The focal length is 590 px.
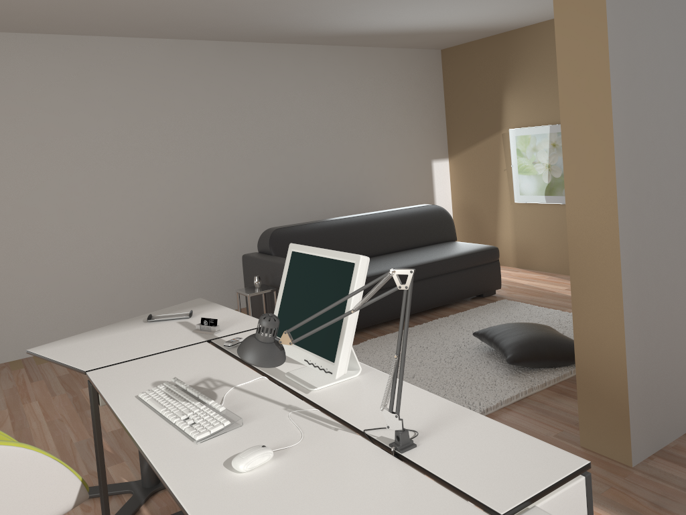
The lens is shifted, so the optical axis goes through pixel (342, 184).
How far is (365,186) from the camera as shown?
6.68 metres

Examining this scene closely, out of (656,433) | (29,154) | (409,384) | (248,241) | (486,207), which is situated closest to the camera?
(409,384)

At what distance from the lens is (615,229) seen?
8.19ft

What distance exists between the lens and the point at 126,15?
178 inches

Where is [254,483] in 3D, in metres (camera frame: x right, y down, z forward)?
(-0.21, 0.70, 1.38)

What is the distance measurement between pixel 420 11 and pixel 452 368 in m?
3.04

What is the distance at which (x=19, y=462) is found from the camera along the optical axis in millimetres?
1684

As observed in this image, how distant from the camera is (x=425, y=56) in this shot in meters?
7.18

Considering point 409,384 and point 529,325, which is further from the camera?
point 529,325

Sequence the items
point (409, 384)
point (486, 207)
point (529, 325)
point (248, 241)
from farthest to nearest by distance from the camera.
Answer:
point (486, 207)
point (248, 241)
point (529, 325)
point (409, 384)

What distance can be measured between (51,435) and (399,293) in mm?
2671

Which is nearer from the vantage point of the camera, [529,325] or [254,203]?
[529,325]

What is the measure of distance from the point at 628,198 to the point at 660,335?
0.67 meters

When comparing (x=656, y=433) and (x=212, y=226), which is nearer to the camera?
(x=656, y=433)

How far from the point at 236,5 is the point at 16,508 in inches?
142

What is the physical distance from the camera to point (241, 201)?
5.84 metres

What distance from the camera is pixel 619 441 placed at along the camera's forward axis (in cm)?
258

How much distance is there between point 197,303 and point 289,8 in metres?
2.55

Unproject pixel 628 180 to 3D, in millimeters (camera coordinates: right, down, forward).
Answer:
(1223, -16, 2524)

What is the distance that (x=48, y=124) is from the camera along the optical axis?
489cm

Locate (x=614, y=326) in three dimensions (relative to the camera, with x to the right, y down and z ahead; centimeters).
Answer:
(117, 61, 254)

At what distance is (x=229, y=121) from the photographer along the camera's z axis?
5.77m

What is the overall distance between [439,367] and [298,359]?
6.73 ft
